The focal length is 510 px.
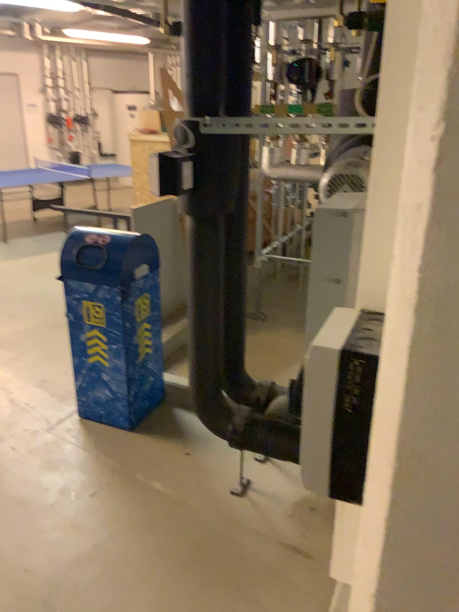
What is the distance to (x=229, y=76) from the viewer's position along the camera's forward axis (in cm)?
205

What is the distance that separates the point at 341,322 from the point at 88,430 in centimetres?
237

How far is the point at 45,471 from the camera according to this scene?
2.48 m

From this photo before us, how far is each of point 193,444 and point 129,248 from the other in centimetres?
109

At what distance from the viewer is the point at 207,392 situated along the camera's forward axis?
7.52ft

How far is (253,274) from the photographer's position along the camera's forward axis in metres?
4.60

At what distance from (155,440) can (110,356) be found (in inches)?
20.4

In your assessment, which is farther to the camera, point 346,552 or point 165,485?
point 165,485

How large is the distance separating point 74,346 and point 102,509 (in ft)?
2.95

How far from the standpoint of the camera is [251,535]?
6.97 ft

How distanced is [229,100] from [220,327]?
988 mm

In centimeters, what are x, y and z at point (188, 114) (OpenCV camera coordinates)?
(-14, -65, 179)

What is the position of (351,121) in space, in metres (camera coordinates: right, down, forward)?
(0.39, -0.57, 1.62)

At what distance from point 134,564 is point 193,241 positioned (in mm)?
1290

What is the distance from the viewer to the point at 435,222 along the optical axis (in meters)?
0.52

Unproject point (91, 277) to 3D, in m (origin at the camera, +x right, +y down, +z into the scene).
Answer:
(-0.70, -0.11, 2.57)

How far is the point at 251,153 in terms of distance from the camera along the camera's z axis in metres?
3.64

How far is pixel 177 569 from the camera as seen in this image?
1971 mm

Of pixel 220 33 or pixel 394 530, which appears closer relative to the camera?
pixel 394 530

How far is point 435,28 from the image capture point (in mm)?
484

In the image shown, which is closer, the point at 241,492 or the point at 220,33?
the point at 220,33

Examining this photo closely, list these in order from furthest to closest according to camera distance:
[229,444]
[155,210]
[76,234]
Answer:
[155,210]
[76,234]
[229,444]

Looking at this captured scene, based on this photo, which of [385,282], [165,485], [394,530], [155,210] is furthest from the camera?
[155,210]
